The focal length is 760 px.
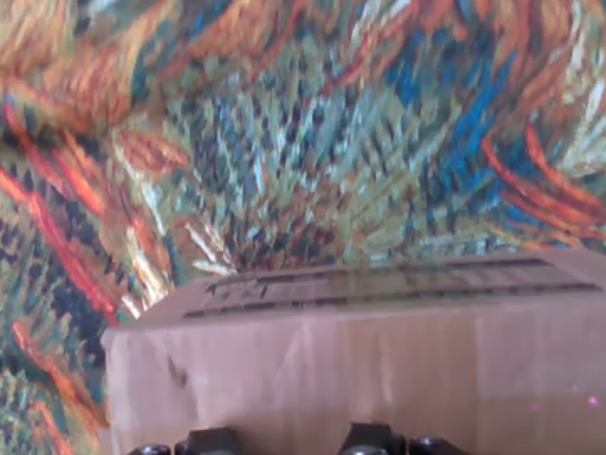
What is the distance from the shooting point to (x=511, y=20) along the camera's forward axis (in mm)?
363

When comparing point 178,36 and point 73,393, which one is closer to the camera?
point 178,36

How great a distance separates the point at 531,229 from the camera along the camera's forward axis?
0.371 m

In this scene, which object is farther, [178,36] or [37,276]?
[37,276]

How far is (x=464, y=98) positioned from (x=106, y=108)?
0.588 feet

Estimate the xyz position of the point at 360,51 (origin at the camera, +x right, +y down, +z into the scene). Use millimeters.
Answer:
(28, -91, 367)

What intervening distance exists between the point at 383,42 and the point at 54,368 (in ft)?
0.788

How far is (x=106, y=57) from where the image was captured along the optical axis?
0.356 metres

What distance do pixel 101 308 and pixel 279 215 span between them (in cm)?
10.5

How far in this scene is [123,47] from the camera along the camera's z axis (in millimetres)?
357

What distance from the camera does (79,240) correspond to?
14.90 inches

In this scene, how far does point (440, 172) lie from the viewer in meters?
0.371

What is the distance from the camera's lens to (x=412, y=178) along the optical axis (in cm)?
37.2

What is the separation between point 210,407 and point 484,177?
0.762 ft

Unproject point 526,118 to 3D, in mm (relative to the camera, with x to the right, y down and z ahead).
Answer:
(112, -56, 367)

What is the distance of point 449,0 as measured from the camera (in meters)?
0.363

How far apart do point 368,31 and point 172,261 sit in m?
0.155

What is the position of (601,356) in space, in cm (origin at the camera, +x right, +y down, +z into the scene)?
(8.9, 3.8, 21.8)

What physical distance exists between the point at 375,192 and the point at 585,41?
5.02 inches

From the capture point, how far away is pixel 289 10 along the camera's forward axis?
0.361 meters
